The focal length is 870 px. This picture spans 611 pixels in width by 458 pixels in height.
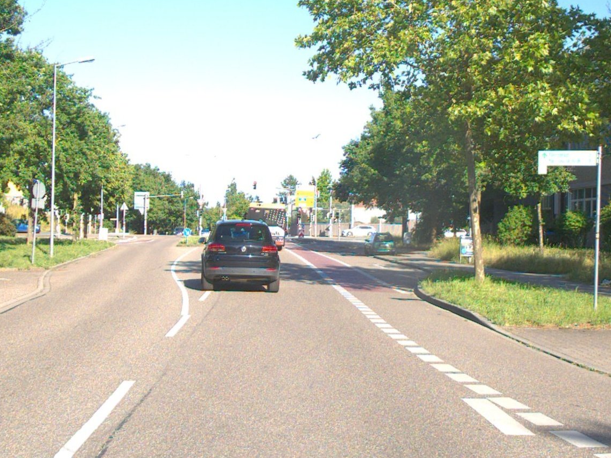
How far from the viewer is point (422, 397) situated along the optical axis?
8299 millimetres

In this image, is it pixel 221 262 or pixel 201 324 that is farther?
pixel 221 262

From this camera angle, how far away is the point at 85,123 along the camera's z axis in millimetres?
44930

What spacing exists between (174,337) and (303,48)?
9.45 metres

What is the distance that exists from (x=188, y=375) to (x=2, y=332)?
4761mm

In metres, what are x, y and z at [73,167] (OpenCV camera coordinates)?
(-11.58, -2.91, 43.26)

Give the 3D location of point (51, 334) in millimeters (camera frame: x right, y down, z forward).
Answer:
(-3643, 1439, 12448)

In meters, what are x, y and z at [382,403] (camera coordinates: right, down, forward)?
(0.69, 1.50, 7.84)

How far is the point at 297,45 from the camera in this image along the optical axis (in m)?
19.6

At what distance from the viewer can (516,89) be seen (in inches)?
691

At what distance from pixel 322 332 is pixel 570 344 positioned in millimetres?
3582

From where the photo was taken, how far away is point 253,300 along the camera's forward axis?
18344 mm

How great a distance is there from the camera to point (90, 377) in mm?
8904

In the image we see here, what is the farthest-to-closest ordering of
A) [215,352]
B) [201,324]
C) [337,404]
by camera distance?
[201,324]
[215,352]
[337,404]

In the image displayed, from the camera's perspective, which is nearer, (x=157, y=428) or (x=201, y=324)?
(x=157, y=428)

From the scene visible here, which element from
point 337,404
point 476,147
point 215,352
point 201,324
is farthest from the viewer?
point 476,147

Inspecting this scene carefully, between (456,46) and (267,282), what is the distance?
21.9 ft

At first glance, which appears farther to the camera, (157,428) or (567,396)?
(567,396)

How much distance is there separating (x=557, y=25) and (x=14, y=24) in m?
14.9

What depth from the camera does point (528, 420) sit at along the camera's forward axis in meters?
7.31

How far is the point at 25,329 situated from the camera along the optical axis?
13077mm

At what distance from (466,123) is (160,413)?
15096mm

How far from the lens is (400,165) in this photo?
52.4 meters
